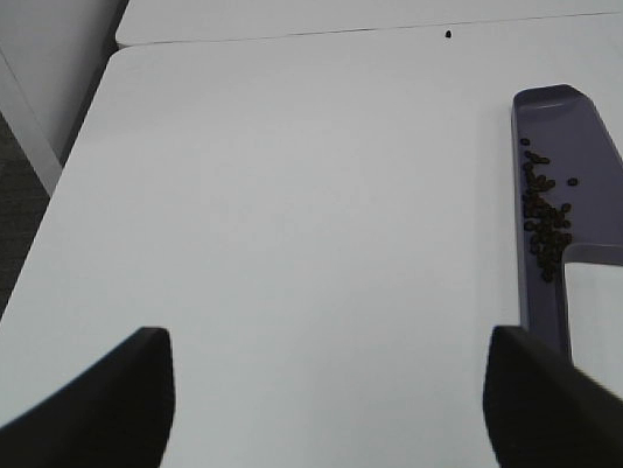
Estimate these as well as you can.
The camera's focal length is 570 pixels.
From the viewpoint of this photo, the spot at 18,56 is 523mm away.
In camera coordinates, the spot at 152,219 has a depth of 505mm.
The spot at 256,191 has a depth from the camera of 517mm.
